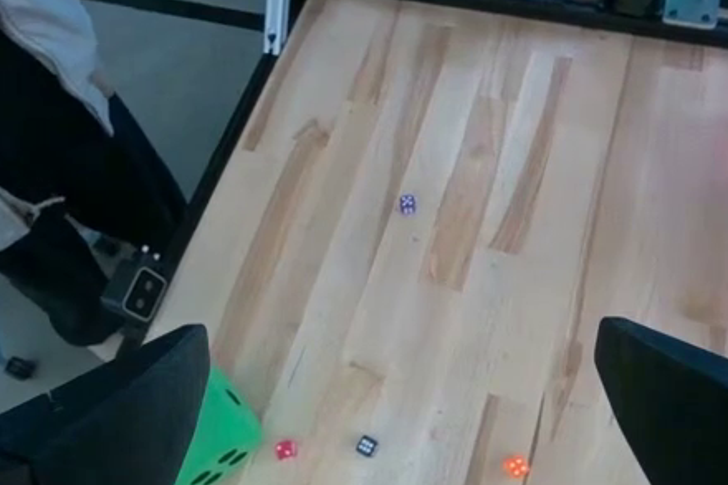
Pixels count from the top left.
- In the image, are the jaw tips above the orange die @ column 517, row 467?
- Yes.
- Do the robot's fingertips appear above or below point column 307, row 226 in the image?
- In the image, the robot's fingertips are below point column 307, row 226.
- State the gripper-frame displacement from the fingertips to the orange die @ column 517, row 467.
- Estimate: 11.2 centimetres right, 25.2 centimetres down and 25.0 centimetres forward.
